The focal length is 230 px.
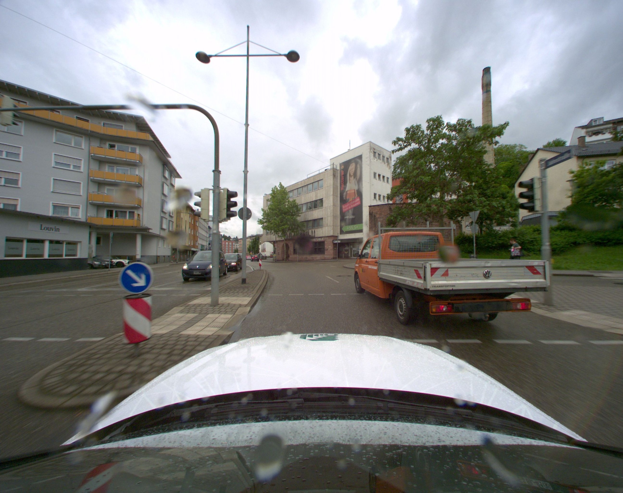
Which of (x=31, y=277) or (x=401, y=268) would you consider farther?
(x=31, y=277)

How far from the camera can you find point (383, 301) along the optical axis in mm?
5603

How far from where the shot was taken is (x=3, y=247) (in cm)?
1463

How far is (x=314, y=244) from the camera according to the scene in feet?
137

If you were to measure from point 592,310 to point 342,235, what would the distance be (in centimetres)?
3281

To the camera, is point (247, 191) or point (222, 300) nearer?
point (222, 300)

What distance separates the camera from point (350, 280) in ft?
38.4

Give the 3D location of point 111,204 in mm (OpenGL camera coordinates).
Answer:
(-24691, 4912, -28189)

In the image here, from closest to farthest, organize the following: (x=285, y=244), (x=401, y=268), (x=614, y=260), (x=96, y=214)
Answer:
(x=401, y=268), (x=614, y=260), (x=96, y=214), (x=285, y=244)

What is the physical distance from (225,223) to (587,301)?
9305 millimetres

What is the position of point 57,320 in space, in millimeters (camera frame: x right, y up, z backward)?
(-6175, -1770, -5563)

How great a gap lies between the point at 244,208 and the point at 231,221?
394 cm

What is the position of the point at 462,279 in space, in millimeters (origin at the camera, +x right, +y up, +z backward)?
(2005, -466, -3188)

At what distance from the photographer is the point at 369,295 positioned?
7135mm

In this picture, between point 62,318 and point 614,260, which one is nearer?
point 62,318

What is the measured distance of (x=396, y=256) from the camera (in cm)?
542

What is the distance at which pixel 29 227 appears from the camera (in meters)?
16.1

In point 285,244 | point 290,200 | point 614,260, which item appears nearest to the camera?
point 614,260

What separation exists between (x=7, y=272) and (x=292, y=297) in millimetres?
20132

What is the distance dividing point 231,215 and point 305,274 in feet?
31.3

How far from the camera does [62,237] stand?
1849cm

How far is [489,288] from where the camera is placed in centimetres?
322

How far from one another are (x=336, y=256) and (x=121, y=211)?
98.1ft
